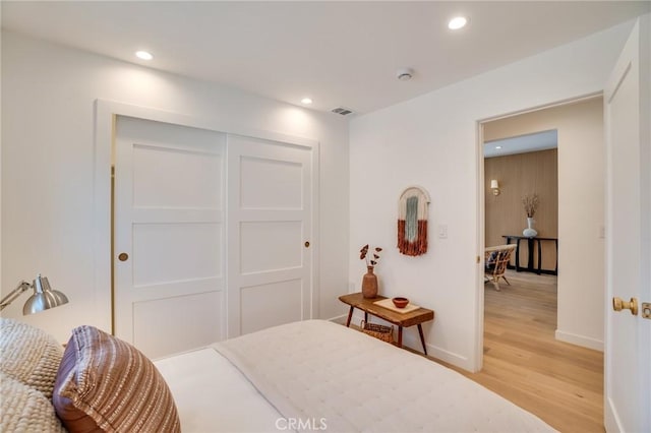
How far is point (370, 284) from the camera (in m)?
3.189
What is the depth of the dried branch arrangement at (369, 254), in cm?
337.1
